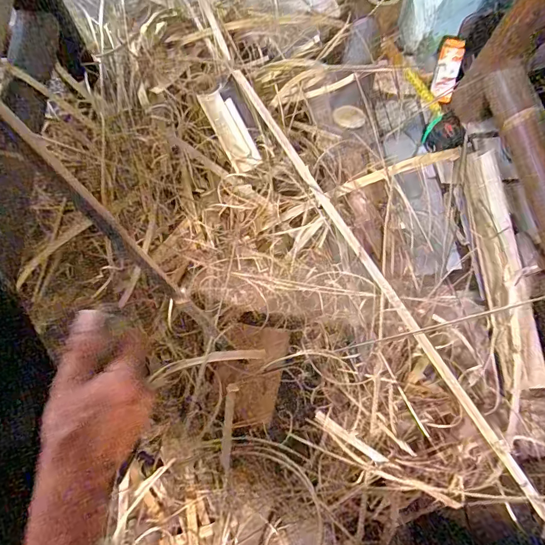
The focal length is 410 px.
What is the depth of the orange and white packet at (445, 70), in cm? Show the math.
Edges: (457, 36), (439, 103)
Real size ≈ 14.2 cm
Apparent size = √((457 - 439)² + (103 - 36)²) = 69 px
Distance = focal length · real size / apparent size = 410 · 14.2 / 69 = 84.4 cm
